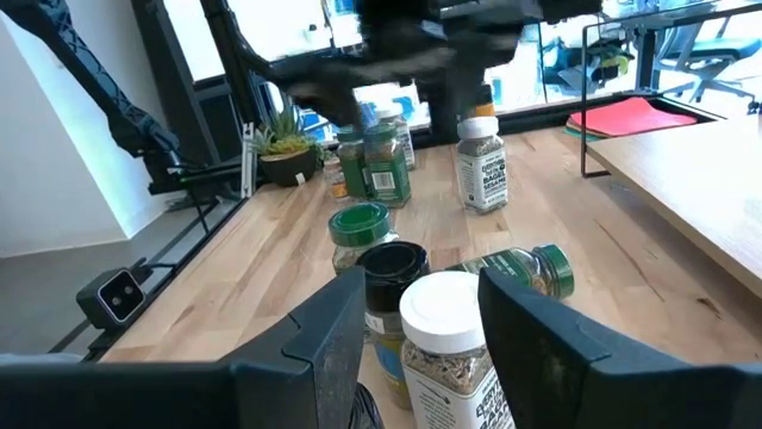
sensor-to-green-lidded jar located at (361,230) distance:
26.1 centimeters
fingertip-to-black-lidded jar located at (395,262) distance:
11.2 centimeters
lateral move to align with the green-lidded jar located at (361,230):
2.9 centimeters to the left
